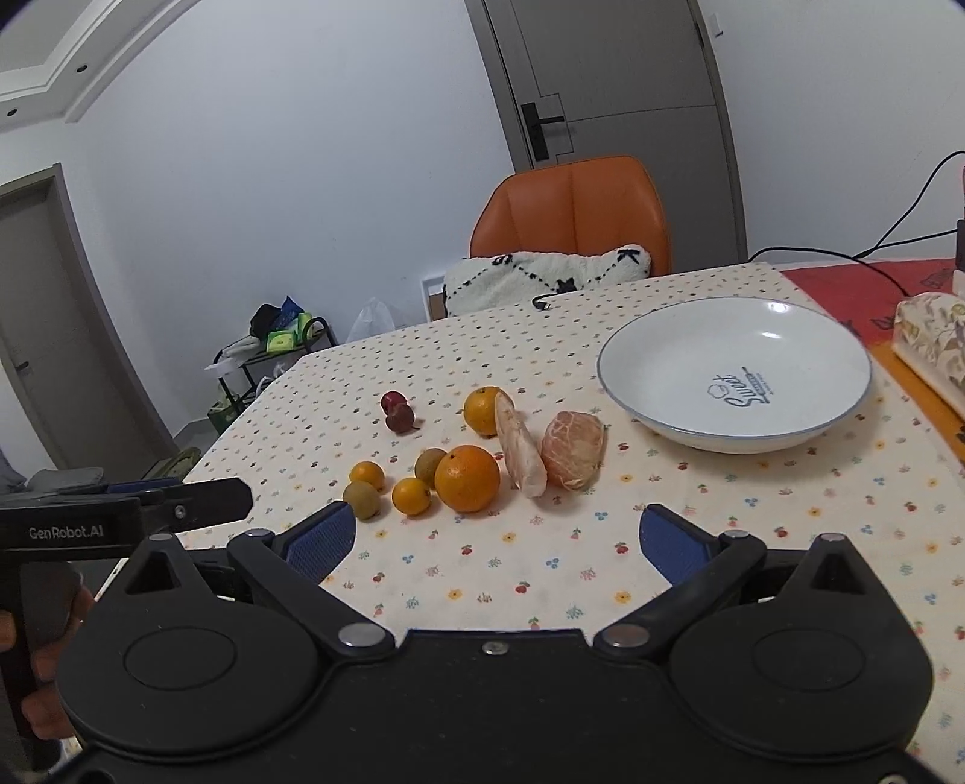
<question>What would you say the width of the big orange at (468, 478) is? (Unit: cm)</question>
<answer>4.3 cm.</answer>
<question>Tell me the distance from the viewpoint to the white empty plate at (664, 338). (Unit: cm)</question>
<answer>37.1 cm.</answer>
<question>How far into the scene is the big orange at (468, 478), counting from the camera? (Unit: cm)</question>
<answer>27.6 cm.</answer>
